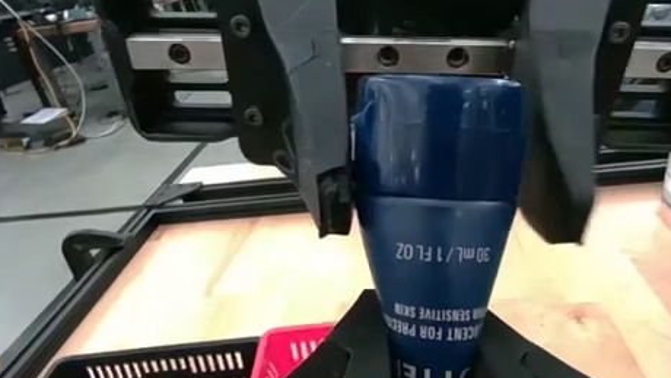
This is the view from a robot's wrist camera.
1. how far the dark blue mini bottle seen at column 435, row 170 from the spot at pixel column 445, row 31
8 cm
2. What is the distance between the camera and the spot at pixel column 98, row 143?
420 cm
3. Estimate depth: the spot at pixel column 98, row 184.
332 cm
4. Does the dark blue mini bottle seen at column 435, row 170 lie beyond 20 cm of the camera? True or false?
false
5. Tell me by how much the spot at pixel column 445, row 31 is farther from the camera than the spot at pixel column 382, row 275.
6 cm
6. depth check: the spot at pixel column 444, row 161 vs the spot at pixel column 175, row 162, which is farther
the spot at pixel column 175, row 162
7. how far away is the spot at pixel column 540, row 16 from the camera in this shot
11 cm
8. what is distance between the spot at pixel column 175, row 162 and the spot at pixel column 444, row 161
359 cm
